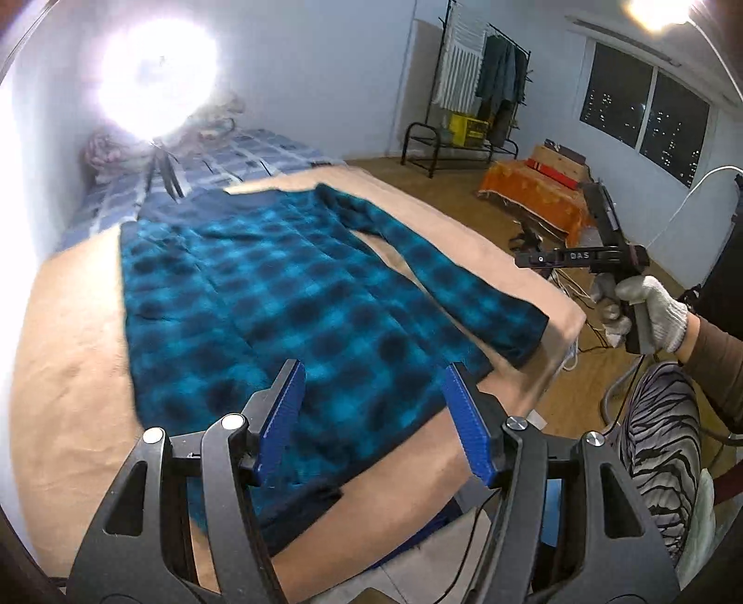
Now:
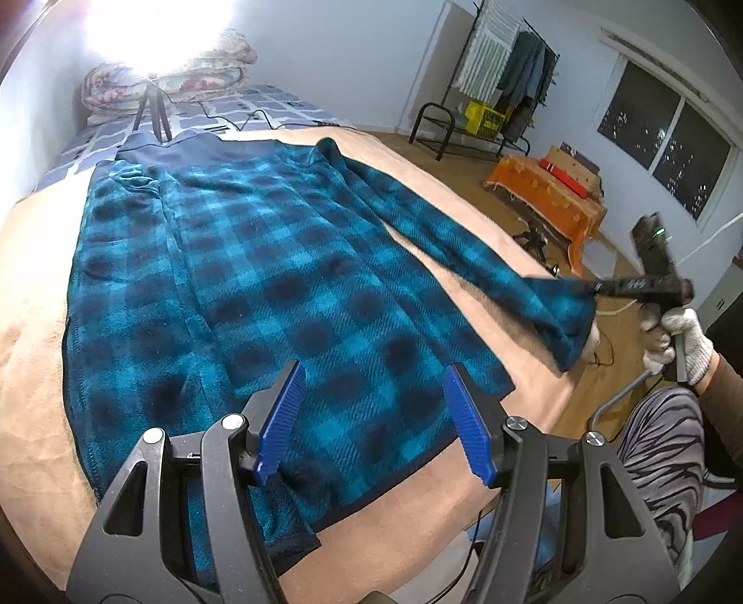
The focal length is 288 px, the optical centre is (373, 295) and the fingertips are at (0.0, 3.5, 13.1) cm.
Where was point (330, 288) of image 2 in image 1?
[336, 308]
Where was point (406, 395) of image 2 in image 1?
[401, 379]
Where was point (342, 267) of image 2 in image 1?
[344, 291]
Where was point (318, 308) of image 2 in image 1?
[329, 323]
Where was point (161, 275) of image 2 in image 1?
[205, 312]
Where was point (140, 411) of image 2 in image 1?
[205, 407]
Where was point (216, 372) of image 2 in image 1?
[258, 374]
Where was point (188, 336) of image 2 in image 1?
[234, 353]
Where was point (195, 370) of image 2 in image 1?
[243, 375]
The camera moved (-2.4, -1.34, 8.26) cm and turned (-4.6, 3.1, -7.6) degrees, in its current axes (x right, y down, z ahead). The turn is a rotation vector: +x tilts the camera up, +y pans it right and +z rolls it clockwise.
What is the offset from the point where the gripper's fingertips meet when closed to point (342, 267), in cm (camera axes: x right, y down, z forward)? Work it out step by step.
Same point in image 1: (344, 291)
Lens distortion: small
With the camera's turn undone = (344, 291) rotated by (4.6, -3.1, 7.6) degrees = (330, 263)
Parallax in x = 330 - 342 = -12 px
Pixels from centre = 330 - 373 = -43 px
Depth = (focal length * move right - pixels from centre * move ahead) / parallax = (288 * (-2.4) - (-43) * 8.26) / (-12) = (-691.2 - (-355.18)) / (-12) = -336.02 / (-12) = 28.0 cm
Right of the camera = (x - centre x) * depth / focal length = (342 - 373) * 28.0 / 288 = -3.0 cm
Down from the camera = (y - centre y) * depth / focal length = (267 - 295) * 28.0 / 288 = -2.7 cm
Offset = (right, down, depth) - fingertips = (-3.0, -2.7, 28.0) - (0.0, 3.5, 13.1) = (-3.0, -6.2, 14.9) cm
Would the fingertips close on that exact spot? no
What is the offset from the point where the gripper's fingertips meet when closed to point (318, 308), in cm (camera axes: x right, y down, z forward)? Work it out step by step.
Same point in image 1: (329, 323)
Lens distortion: small
With the camera's turn undone = (329, 323) rotated by (4.6, -3.1, 7.6) degrees = (311, 293)
Parallax in y = 293 - 308 = -15 px
Pixels from centre = 293 - 295 = -2 px
Depth = (focal length * move down - pixels from centre * move ahead) / parallax = (288 * (-1.34) - (-2) * 8.26) / (-15) = (-385.92 - (-16.52)) / (-15) = -369.4 / (-15) = 24.6 cm
Right of the camera = (x - centre x) * depth / focal length = (318 - 373) * 24.6 / 288 = -4.7 cm
Down from the camera = (y - centre y) * depth / focal length = (308 - 295) * 24.6 / 288 = 1.1 cm
Offset = (right, down, depth) - fingertips = (-4.7, 1.1, 24.6) - (0.0, 3.5, 13.1) = (-4.7, -2.4, 11.5) cm
Would the fingertips close on that exact spot? no
